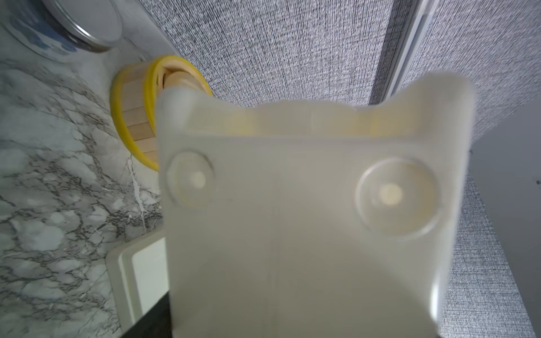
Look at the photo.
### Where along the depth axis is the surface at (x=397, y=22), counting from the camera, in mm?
378 millimeters.

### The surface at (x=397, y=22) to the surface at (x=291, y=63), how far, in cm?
22.3 centimeters.

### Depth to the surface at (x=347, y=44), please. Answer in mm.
418 millimeters.

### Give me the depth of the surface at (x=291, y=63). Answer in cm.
45.4 centimeters.

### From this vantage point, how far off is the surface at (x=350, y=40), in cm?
40.9 centimeters.

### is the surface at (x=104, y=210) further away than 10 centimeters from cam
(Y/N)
Y.

